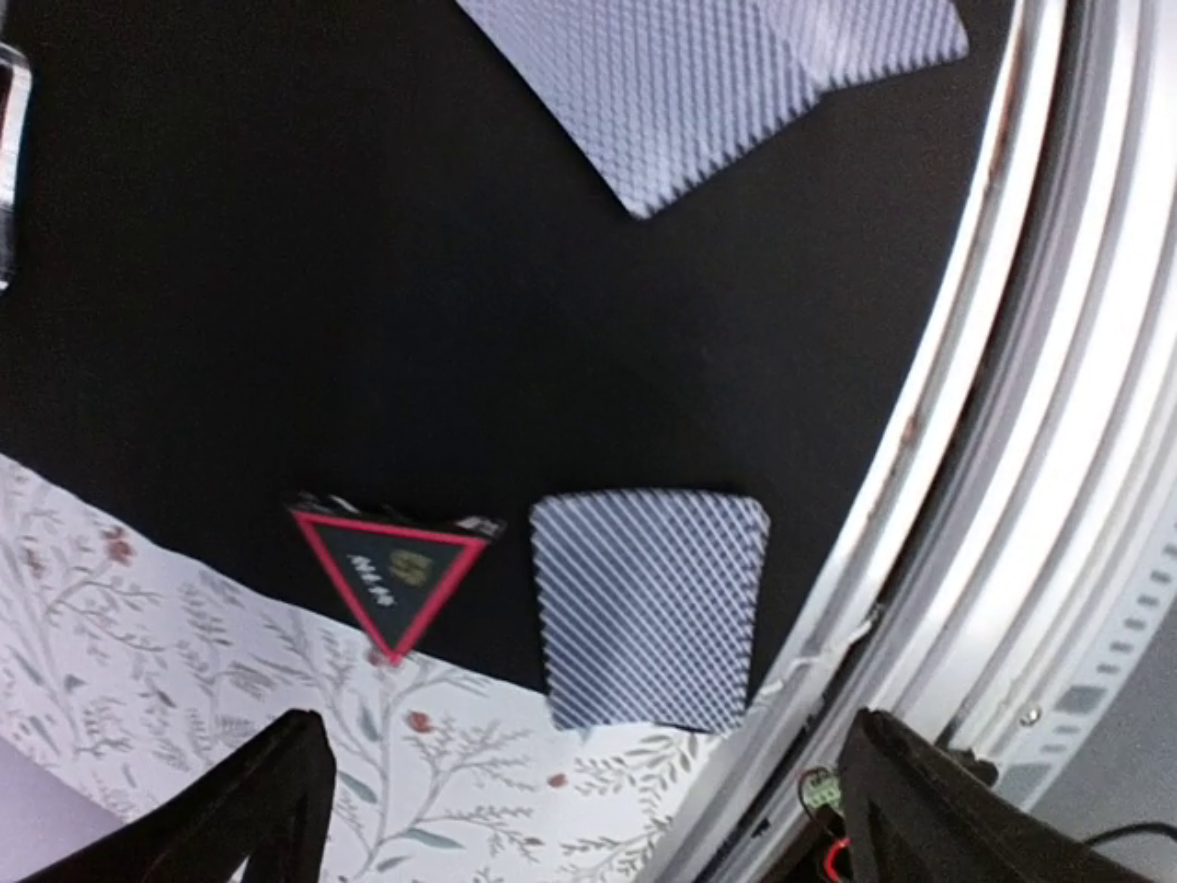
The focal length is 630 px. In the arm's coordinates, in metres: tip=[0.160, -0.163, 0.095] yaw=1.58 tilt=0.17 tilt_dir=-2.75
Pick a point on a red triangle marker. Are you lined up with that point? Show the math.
Red triangle marker: at (390, 571)
Where the gripper would land: (605, 530)
Offset right in the picture: about -0.065 m
Offset up in the picture: about -0.014 m
Picture right, in the arm's axes = (cos(yaw), sin(yaw)) = (cos(1.58), sin(1.58)) = (-0.009, 1.000)
Picture up, in the arm's axes = (-sin(yaw), cos(yaw)) = (-1.000, -0.009)
Move = offset right * picture right + offset up * picture up = -0.065 * (-0.009, 1.000) + (-0.014) * (-1.000, -0.009) = (0.015, -0.065) m
New position = tip + move = (0.160, -0.163) + (0.015, -0.065) = (0.175, -0.228) m
Length of the move = sqrt(0.015^2 + (-0.065)^2) = 0.067 m
Lined up (within 0.02 m)? 0.067 >= 0.02, so no
